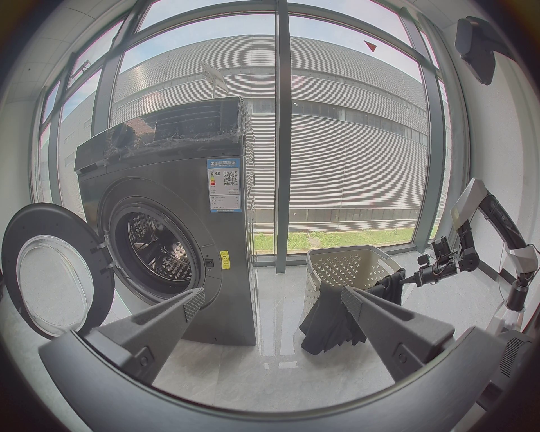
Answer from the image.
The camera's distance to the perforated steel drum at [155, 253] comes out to 54.7 centimeters.
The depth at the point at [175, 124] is 23.7 centimeters.
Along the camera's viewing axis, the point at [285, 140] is 73.2 centimeters out.
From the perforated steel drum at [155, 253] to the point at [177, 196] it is 45.4 centimeters.
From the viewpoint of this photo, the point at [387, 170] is 93.9 centimeters away.
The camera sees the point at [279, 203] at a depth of 83.9 centimeters.
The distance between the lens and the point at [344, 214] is 104.5 centimeters.
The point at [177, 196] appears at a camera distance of 29.0 centimeters.
